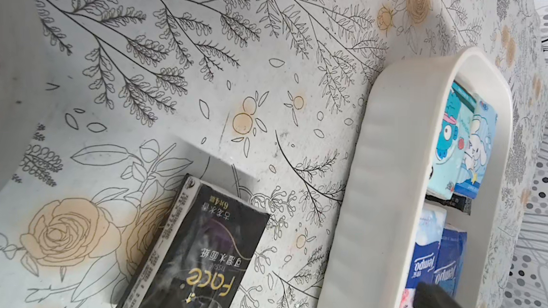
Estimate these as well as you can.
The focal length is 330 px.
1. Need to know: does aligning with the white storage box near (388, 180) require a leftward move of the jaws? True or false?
False
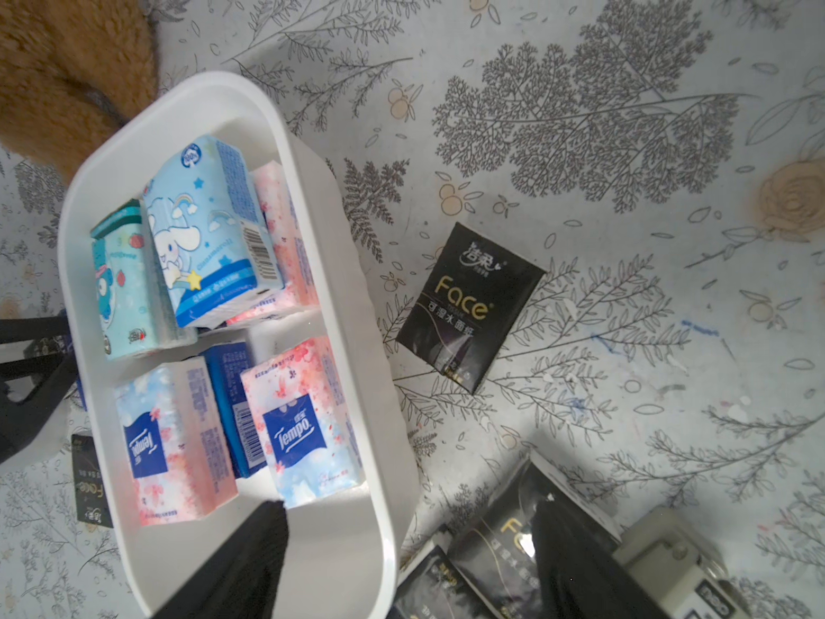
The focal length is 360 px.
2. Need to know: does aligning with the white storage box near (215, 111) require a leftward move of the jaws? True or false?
True
